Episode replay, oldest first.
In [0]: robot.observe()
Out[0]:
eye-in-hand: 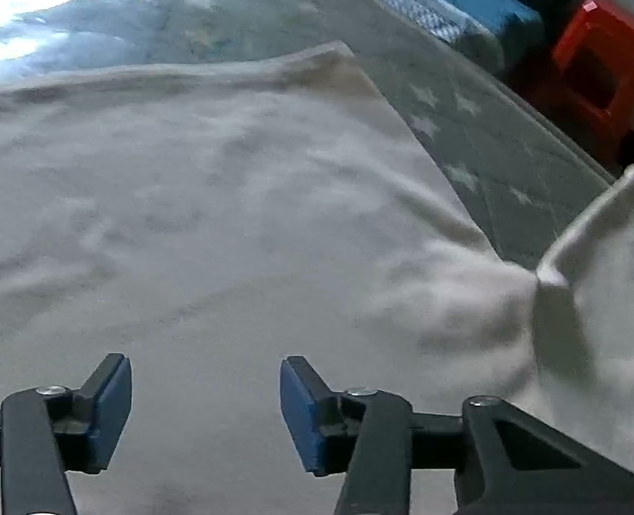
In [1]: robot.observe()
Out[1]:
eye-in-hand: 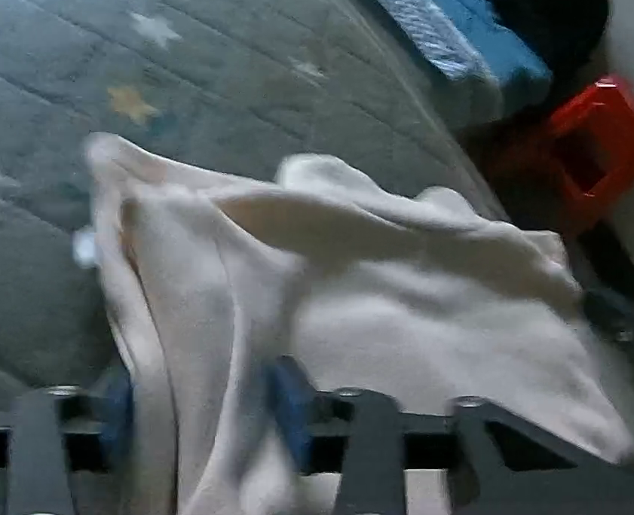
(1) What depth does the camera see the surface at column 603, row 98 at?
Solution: Approximately 55.2 inches.
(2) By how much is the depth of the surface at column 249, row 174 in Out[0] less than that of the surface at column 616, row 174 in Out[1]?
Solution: 47.1 inches.
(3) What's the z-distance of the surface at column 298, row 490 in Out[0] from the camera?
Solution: Approximately 6.6 inches.
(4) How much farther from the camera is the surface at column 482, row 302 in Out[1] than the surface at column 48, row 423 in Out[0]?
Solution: 6.5 inches.
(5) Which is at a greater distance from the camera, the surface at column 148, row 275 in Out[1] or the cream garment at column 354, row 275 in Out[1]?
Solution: The cream garment at column 354, row 275 in Out[1].
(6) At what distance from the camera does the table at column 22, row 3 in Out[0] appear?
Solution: Approximately 13.2 inches.
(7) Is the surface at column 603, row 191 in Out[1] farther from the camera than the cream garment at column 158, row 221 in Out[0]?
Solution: Yes.
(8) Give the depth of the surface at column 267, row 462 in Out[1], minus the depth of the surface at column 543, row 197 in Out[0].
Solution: -7.5 inches.
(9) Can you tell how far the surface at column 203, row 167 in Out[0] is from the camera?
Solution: Approximately 10.1 inches.
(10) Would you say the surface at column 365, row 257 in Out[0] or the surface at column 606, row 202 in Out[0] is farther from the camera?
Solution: The surface at column 606, row 202 in Out[0].
